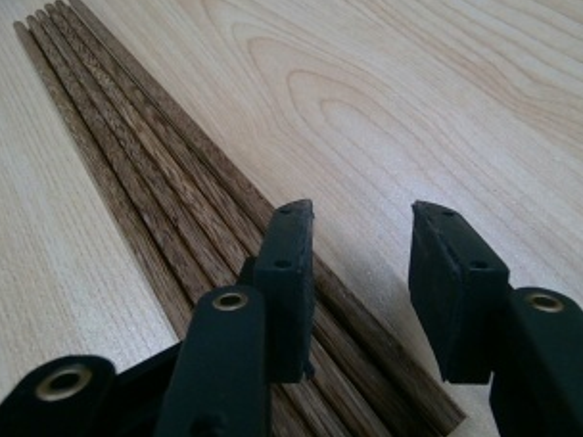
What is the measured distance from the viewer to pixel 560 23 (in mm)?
156

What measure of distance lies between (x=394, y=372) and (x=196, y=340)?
59mm

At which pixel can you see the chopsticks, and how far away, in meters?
(129, 173), 0.150 meters

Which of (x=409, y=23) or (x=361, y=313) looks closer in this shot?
(x=361, y=313)

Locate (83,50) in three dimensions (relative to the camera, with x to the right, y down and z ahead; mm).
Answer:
(-92, -75, 195)

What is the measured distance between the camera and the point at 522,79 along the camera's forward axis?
144 millimetres

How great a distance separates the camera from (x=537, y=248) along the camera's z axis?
111 mm

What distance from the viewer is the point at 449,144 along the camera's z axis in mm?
135

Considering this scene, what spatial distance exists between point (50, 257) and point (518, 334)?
0.136m

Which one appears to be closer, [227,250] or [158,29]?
[227,250]

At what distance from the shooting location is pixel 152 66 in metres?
0.183

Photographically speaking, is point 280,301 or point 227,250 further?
point 227,250

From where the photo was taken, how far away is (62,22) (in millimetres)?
211

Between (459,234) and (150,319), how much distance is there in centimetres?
8.8

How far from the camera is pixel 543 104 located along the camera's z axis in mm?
137

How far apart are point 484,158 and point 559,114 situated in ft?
0.108

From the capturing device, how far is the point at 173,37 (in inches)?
7.55

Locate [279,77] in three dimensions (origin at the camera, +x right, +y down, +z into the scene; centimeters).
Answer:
(-0.4, -5.6, 16.6)
